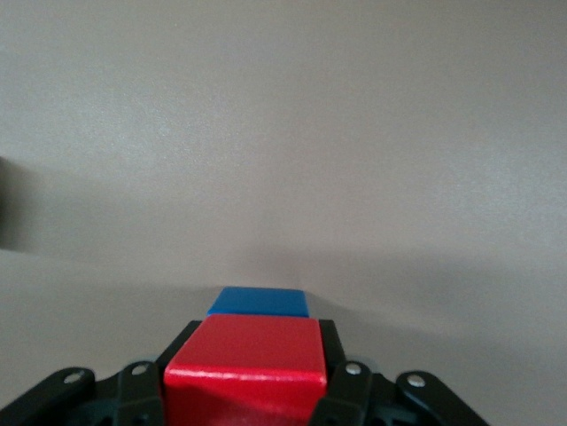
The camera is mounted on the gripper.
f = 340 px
* **the point at (98,332) observed depth:** 21.1 centimeters.
* **measured distance the blue cube at pixel (260,303) to the point at (231,288):** 3.1 centimeters.
* **3D distance between the red block at pixel (244,366) and the point at (447,82):** 19.4 centimeters.
* **nearest pick (the red block at pixel (244,366), the blue cube at pixel (260,303)):** The red block.
* **depth at the point at (231,288):** 20.3 centimeters.
